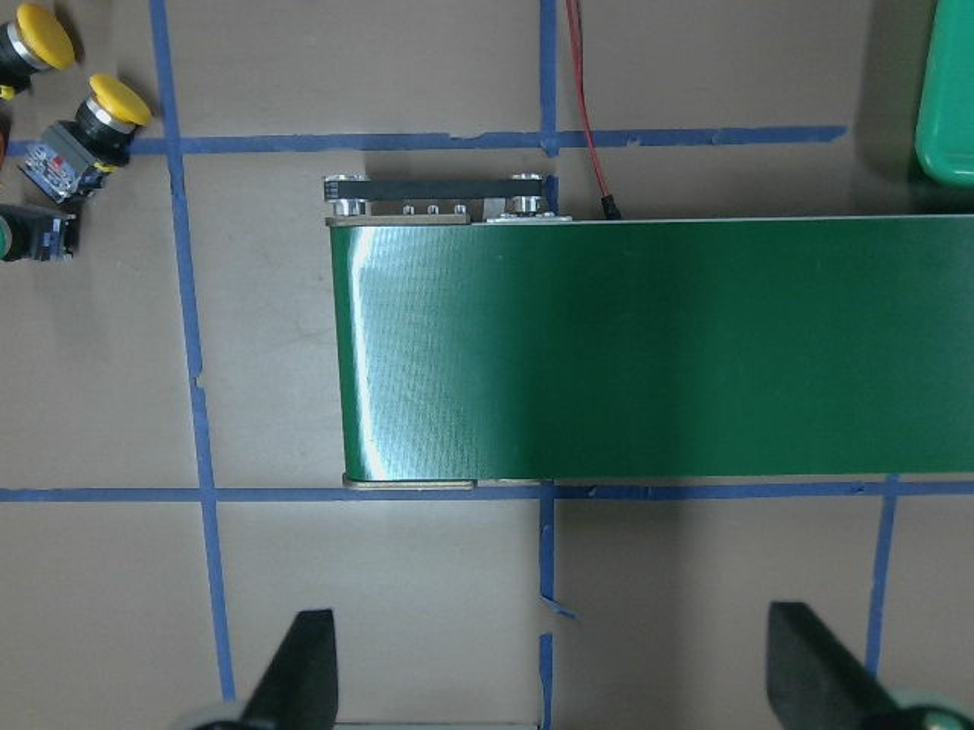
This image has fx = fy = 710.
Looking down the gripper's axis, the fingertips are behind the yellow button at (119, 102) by 0.28 m.
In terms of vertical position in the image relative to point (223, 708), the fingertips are further up.
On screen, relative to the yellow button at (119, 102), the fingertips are lower.
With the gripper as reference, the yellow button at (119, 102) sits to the left.
